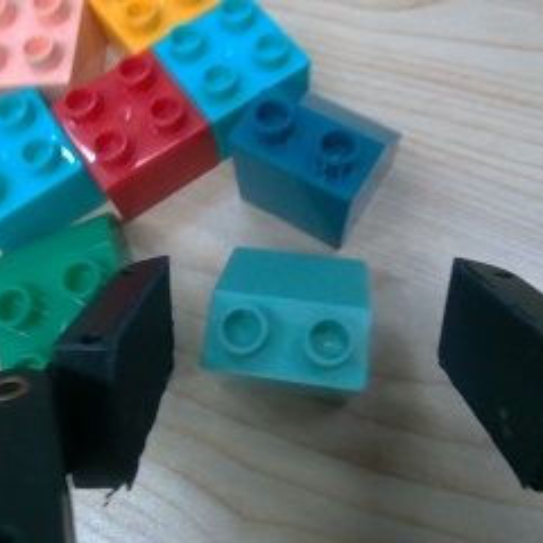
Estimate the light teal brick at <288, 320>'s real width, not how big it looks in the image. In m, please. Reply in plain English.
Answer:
To grasp the light teal brick at <288, 320>, the gripper must open about 0.032 metres.
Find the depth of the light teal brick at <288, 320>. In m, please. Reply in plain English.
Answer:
The scene depth at the light teal brick at <288, 320> is 0.098 metres.
